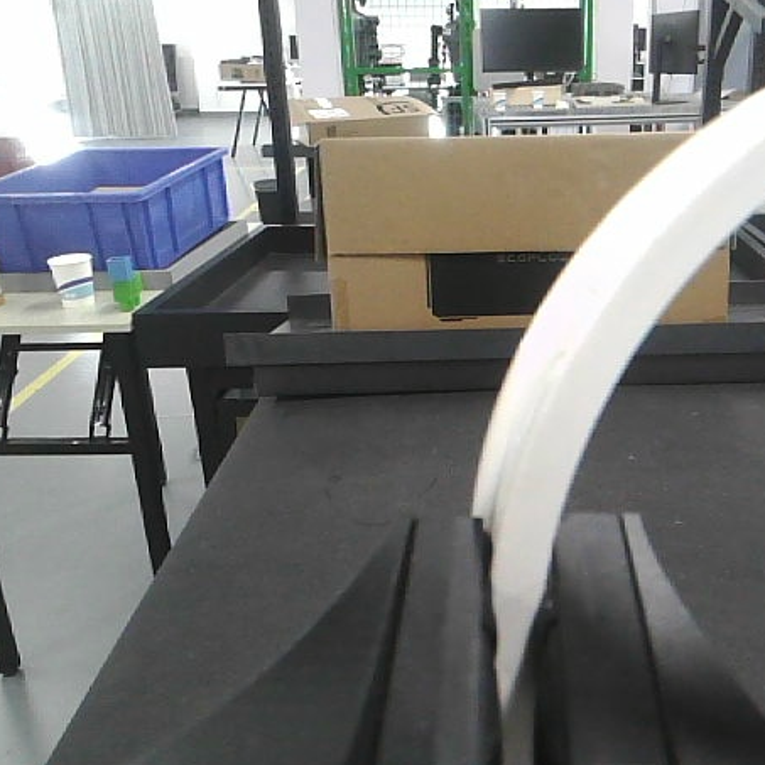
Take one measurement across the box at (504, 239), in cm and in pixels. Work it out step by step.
True size: about 21.3 cm
Opposite edges: (503, 138), (506, 327)
Apparent size = sqrt((506 - 503)^2 + (327 - 138)^2) = 189 px
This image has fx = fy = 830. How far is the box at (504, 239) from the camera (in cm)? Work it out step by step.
Distance from the camera = focal length * true size / apparent size = 830 * 21.3 / 189 = 93.5 cm
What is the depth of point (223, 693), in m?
0.542
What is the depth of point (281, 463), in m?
0.832
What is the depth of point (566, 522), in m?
0.101
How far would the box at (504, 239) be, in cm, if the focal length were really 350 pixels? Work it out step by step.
Distance from the camera = focal length * true size / apparent size = 350 * 21.3 / 189 = 39.4 cm
